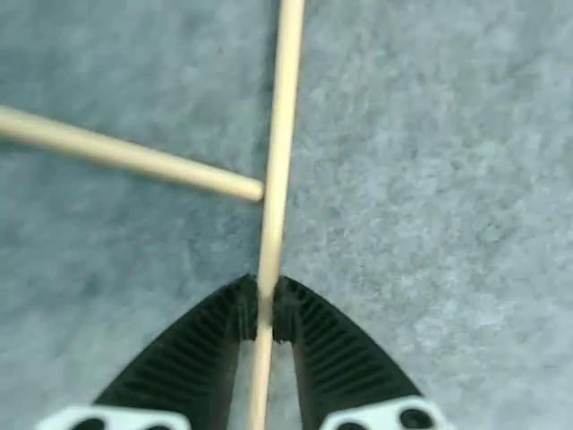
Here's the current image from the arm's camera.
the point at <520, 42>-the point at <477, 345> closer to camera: the point at <520, 42>
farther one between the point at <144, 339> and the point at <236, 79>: the point at <144, 339>
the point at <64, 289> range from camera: 5.0 inches
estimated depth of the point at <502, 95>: 4.9 inches
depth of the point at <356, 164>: 4.9 inches
